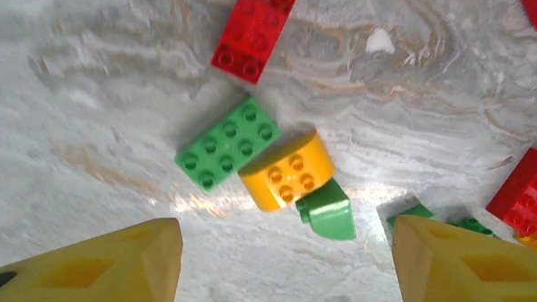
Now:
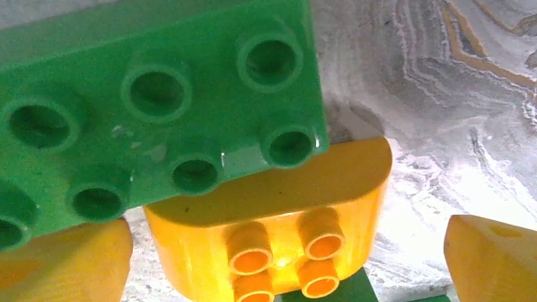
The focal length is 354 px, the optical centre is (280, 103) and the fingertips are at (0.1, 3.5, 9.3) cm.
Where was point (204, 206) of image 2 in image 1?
[256, 164]
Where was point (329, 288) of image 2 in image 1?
[312, 185]
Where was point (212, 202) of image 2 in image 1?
[258, 162]
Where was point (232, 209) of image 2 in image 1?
[265, 163]
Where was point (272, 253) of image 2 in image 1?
[281, 172]
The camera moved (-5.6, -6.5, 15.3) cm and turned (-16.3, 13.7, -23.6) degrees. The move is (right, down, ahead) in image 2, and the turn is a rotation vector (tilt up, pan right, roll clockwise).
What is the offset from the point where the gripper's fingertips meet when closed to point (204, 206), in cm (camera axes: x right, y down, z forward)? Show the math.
Match in image 1: (256, 164)
Lens distortion: small
Corrected for the turn = (256, 164) rotated by (16.3, -13.7, 23.6) degrees = (167, 32)
Disparity in y = 32 - 206 = -174 px
Pixels from centre = 32 - 103 = -71 px
Depth = (focal length · move down - pixels from centre · move ahead) / disparity = (354 · (-6.5) - (-71) · 15.3) / (-174) = (-2301 - (-1086.3)) / (-174) = -1214.7 / (-174) = 7.0 cm
Right of the camera = (x - centre x) · depth / focal length = (204 - 280) · 7.0 / 354 = -1.5 cm
Down from the camera = (y - centre y) · depth / focal length = (206 - 103) · 7.0 / 354 = 2.0 cm
Offset = (right, down, depth) - fingertips = (-1.5, 2.0, 7.0) - (0.1, 3.5, 9.3) = (-1.6, -1.5, -2.3) cm
If I closed now, would that point be between the fingertips? no
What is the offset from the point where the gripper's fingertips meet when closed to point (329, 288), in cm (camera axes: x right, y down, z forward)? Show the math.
Match in image 1: (312, 185)
Lens distortion: small
Corrected for the turn = (312, 185) rotated by (16.3, -13.7, 23.6) degrees = (214, 74)
Disparity in y = 74 - 288 = -214 px
Pixels from centre = 74 - 103 = -29 px
Depth = (focal length · move down - pixels from centre · move ahead) / disparity = (354 · (-6.5) - (-29) · 15.3) / (-214) = (-2301 - (-443.7)) / (-214) = -1857.3 / (-214) = 8.7 cm
Right of the camera = (x - centre x) · depth / focal length = (329 - 280) · 8.7 / 354 = 1.2 cm
Down from the camera = (y - centre y) · depth / focal length = (288 - 103) · 8.7 / 354 = 4.5 cm
Offset = (right, down, depth) - fingertips = (1.2, 4.5, 8.7) - (0.1, 3.5, 9.3) = (1.1, 1.0, -0.6) cm
If I closed now, would that point be between the fingertips? yes
